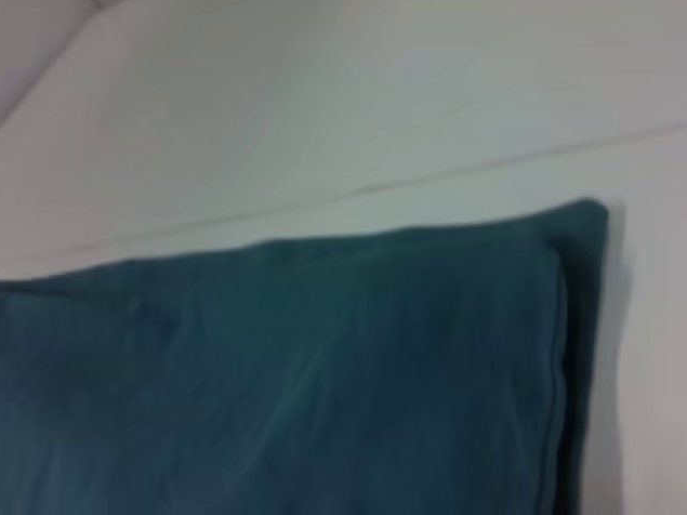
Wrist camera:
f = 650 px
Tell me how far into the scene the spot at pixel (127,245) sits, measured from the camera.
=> about 54.5 centimeters
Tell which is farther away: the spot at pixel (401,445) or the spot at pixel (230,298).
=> the spot at pixel (230,298)
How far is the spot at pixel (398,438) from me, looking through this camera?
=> about 29.2 centimeters
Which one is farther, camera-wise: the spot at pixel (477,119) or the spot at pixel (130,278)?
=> the spot at pixel (130,278)
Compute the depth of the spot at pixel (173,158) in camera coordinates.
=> about 61.2 centimeters
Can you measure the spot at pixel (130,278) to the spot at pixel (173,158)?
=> about 15.2 centimeters
